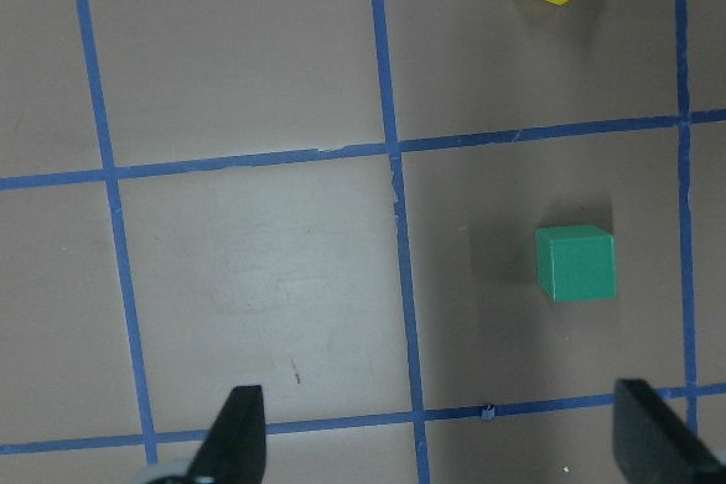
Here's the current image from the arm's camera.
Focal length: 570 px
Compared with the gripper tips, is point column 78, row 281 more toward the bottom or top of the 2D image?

Point column 78, row 281 is nearer the top of the 2D image than the gripper tips.

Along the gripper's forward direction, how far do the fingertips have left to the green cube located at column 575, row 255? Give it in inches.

Still 10.9 inches.

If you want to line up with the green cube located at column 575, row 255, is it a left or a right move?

It's right for the green cube located at column 575, row 255.

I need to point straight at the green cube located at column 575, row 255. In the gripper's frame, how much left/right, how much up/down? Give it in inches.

Go 5.0 inches right and 1.0 inches down.

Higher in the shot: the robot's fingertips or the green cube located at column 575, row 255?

The green cube located at column 575, row 255 is higher in the shot.

